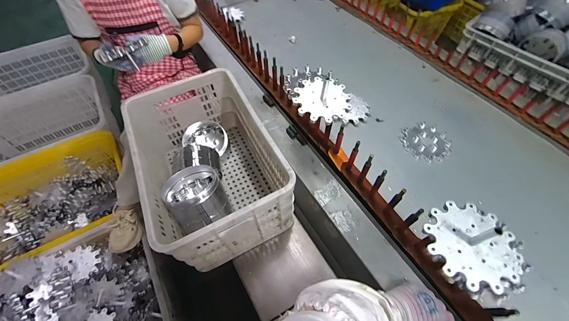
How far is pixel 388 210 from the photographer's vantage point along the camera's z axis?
634 millimetres

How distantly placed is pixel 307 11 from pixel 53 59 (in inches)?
85.38

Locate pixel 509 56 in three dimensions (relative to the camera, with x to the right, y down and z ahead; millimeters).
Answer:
(996, -458, 1096)

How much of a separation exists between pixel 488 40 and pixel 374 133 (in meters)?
0.851

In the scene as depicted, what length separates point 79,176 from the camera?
4.669ft

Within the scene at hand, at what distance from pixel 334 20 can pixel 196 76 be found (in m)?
0.786

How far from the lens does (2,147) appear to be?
1736mm

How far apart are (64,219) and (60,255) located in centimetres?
31.2

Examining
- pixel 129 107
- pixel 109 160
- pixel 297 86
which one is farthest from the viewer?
pixel 109 160

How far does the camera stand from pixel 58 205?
51.73 inches

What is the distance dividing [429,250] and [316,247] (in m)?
0.418

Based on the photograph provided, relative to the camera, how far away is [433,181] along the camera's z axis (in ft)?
2.364

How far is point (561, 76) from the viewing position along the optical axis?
974mm

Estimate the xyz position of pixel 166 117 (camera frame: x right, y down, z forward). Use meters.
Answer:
(-0.429, -0.156, 0.903)

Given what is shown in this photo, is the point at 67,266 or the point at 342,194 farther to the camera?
the point at 67,266

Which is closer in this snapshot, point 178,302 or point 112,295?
point 112,295

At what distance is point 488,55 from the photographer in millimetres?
1177

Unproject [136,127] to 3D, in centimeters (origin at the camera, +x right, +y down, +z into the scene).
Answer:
(-43.3, -9.7, 72.4)

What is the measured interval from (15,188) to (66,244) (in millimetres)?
750

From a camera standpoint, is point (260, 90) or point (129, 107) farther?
point (260, 90)

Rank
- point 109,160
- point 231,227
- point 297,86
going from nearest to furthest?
point 231,227
point 297,86
point 109,160

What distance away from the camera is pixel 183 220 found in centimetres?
68.5

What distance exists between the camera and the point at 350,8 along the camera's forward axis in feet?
4.017
